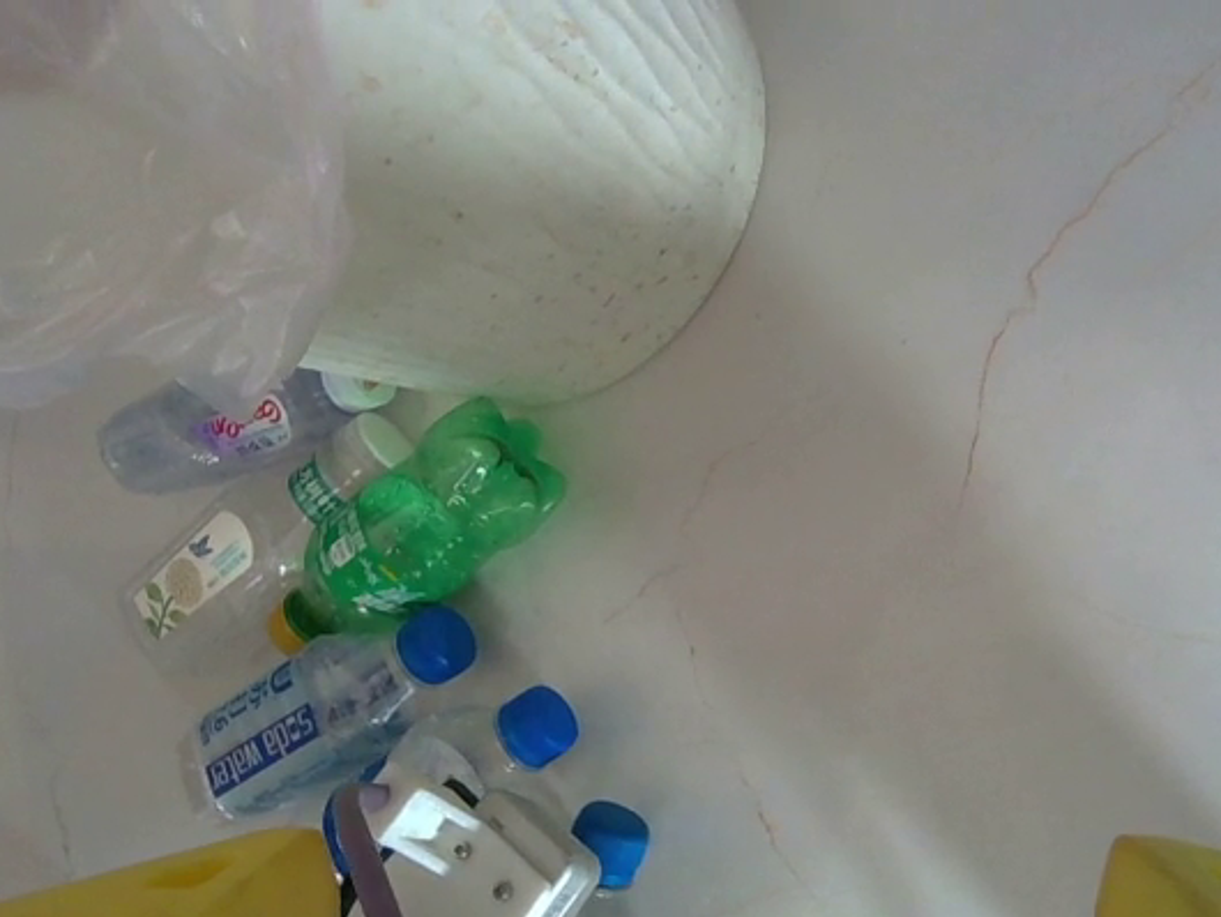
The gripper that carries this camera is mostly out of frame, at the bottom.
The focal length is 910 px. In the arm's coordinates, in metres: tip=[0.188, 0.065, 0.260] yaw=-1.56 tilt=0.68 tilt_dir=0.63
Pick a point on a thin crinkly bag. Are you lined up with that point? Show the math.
Thin crinkly bag: pixel (160, 220)
Where the gripper would land if lowered vertically: (1016, 694)
Error right in the picture ≈ -0.130 m
Error up in the picture ≈ 0.104 m
Picture right, in the arm's axes = (cos(yaw), sin(yaw)) = (cos(-1.56), sin(-1.56)) = (0.011, -1.000)
Picture up, in the arm's axes = (-sin(yaw), cos(yaw)) = (1.000, 0.011)
Move = error right × picture right + error up × picture up = -0.130 × (0.011, -1.000) + 0.104 × (1.000, 0.011) = (0.103, 0.131) m
New position = tip + move = (0.188, 0.065) + (0.103, 0.131) = (0.291, 0.196) m
Length of the move = √(0.103² + 0.131²) = 0.167 m
Lined up (within 0.02 m)? 0.167 ≥ 0.02, so no
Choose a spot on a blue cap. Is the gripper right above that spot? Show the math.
Blue cap: pixel (604, 828)
Where the gripper would land if lowered vertically: (1016, 694)
Error right in the picture ≈ -0.147 m
Error up in the picture ≈ -0.053 m
Picture right, in the arm's axes = (cos(yaw), sin(yaw)) = (cos(-1.56), sin(-1.56)) = (0.011, -1.000)
Picture up, in the arm's axes = (-sin(yaw), cos(yaw)) = (1.000, 0.011)
Move = error right × picture right + error up × picture up = -0.147 × (0.011, -1.000) + (-0.053) × (1.000, 0.011) = (-0.055, 0.146) m
New position = tip + move = (0.188, 0.065) + (-0.055, 0.146) = (0.133, 0.211) m
Length of the move = √((-0.055)² + 0.146²) = 0.156 m
Lined up (within 0.02 m)? 0.156 ≥ 0.02, so no
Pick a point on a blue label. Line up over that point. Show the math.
Blue label: pixel (286, 736)
Where the gripper would land if lowered vertically: (1016, 694)
Error right in the picture ≈ -0.299 m
Error up in the picture ≈ -0.025 m
Picture right, in the arm's axes = (cos(yaw), sin(yaw)) = (cos(-1.56), sin(-1.56)) = (0.011, -1.000)
Picture up, in the arm's axes = (-sin(yaw), cos(yaw)) = (1.000, 0.011)
Move = error right × picture right + error up × picture up = -0.299 × (0.011, -1.000) + (-0.025) × (1.000, 0.011) = (-0.028, 0.299) m
New position = tip + move = (0.188, 0.065) + (-0.028, 0.299) = (0.160, 0.364) m
Length of the move = √((-0.028)² + 0.299²) = 0.300 m
Already lined up (within 0.02 m)? 0.300 ≥ 0.02, so no
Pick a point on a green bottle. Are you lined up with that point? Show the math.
Green bottle: pixel (475, 489)
Where the gripper would land if lowered vertically: (1016, 694)
Error right in the picture ≈ -0.199 m
Error up in the picture ≈ 0.078 m
Picture right, in the arm's axes = (cos(yaw), sin(yaw)) = (cos(-1.56), sin(-1.56)) = (0.011, -1.000)
Picture up, in the arm's axes = (-sin(yaw), cos(yaw)) = (1.000, 0.011)
Move = error right × picture right + error up × picture up = -0.199 × (0.011, -1.000) + 0.078 × (1.000, 0.011) = (0.076, 0.200) m
New position = tip + move = (0.188, 0.065) + (0.076, 0.200) = (0.264, 0.265) m
Length of the move = √(0.076² + 0.200²) = 0.214 m
Lined up (within 0.02 m)? 0.214 ≥ 0.02, so no
